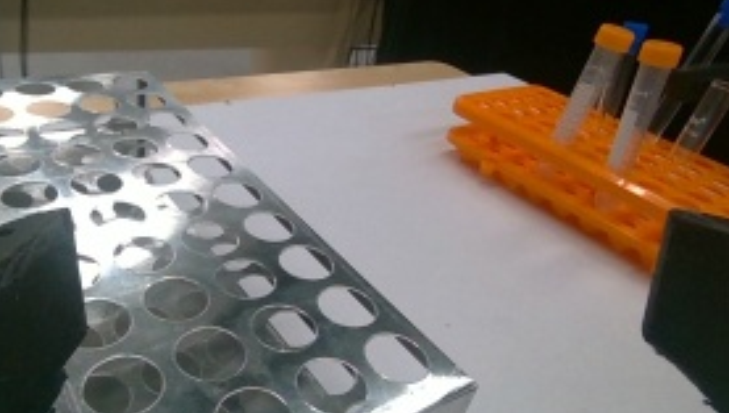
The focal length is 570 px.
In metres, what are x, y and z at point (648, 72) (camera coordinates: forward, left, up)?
(0.359, -0.167, 0.079)

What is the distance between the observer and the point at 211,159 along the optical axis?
0.239 metres

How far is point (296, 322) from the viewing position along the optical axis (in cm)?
16.7

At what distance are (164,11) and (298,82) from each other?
114.7 centimetres

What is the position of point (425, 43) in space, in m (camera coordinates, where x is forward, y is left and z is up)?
(1.591, -0.159, 0.444)

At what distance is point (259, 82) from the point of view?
59.8 centimetres

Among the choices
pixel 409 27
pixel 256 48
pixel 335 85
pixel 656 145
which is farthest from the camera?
pixel 256 48

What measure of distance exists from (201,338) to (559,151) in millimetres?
321

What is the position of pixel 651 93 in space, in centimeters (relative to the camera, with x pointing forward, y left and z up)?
(36.4, -17.1, 6.8)

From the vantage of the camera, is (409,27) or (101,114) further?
(409,27)

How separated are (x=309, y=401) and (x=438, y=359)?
0.044m

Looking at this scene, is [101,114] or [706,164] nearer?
[101,114]

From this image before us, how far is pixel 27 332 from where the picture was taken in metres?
0.069

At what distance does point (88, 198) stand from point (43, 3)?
1457 mm

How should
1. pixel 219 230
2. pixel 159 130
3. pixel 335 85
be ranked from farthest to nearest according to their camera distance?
pixel 335 85
pixel 159 130
pixel 219 230

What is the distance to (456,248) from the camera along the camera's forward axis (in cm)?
36.2

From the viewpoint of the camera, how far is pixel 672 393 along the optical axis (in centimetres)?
29.3

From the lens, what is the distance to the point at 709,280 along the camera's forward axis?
8.6 centimetres

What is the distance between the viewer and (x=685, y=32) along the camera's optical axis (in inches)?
45.13

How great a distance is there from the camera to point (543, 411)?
0.858ft

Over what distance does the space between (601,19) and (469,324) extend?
3.794ft

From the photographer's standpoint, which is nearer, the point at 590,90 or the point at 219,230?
the point at 219,230

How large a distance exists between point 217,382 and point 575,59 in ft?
4.409
